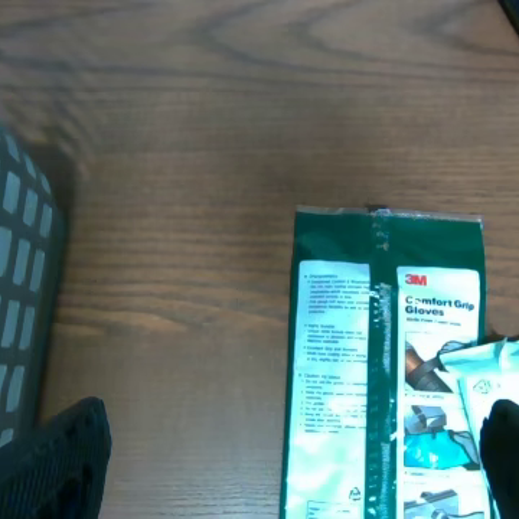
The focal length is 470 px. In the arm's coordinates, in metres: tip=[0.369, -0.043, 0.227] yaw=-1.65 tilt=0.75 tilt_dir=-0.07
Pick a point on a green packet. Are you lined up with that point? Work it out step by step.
Green packet: at (389, 280)
Where the gripper would land if it went straight down: (290, 407)
Gap right in the image ≈ 0.069 m
Gap up in the image ≈ 0.087 m
Image right, in the arm's axes = (cos(yaw), sin(yaw)) = (cos(-1.65), sin(-1.65)) = (-0.079, -0.997)
Image up, in the arm's axes = (-sin(yaw), cos(yaw)) = (0.997, -0.079)
Move = gap right * image right + gap up * image up = 0.069 * (-0.079, -0.997) + 0.087 * (0.997, -0.079) = (0.081, -0.076) m
Target = tip + move = (0.369, -0.043) + (0.081, -0.076) = (0.450, -0.119) m
Length of the move = sqrt(0.081^2 + (-0.076)^2) = 0.111 m
Lined up (within 0.02 m)? 0.111 >= 0.02, so no
